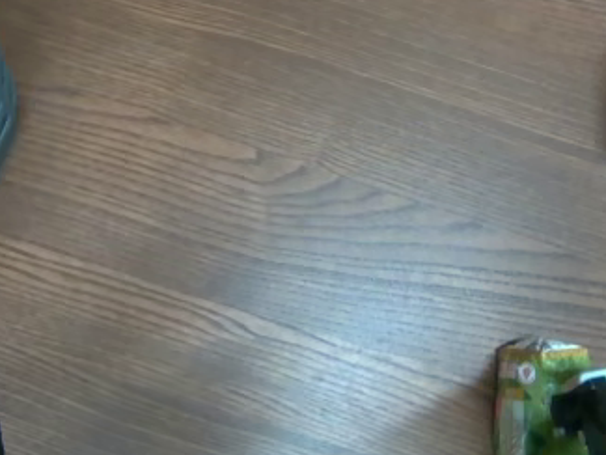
Prompt: depth of the spot at pixel column 53, row 344
Reply in plain English.
Response: About 42.7 cm from the camera.

Prompt: Which is at a greater distance from the camera, the spot at pixel column 573, row 383 or the spot at pixel column 364, row 342? Reply in plain English.
Response: Probably the spot at pixel column 364, row 342.

Prompt: Work out which of the spot at pixel column 151, row 275 and the spot at pixel column 543, row 66 is closer to the camera. Reply in plain English.
Response: The spot at pixel column 151, row 275 is the nearer one.

Prompt: What is the depth value of the spot at pixel column 150, row 73? Reply in plain English.
Response: Maybe 47.5 cm.

Prompt: depth of the spot at pixel column 202, row 166
Reply in plain English.
Response: Depth: 46.5 cm.

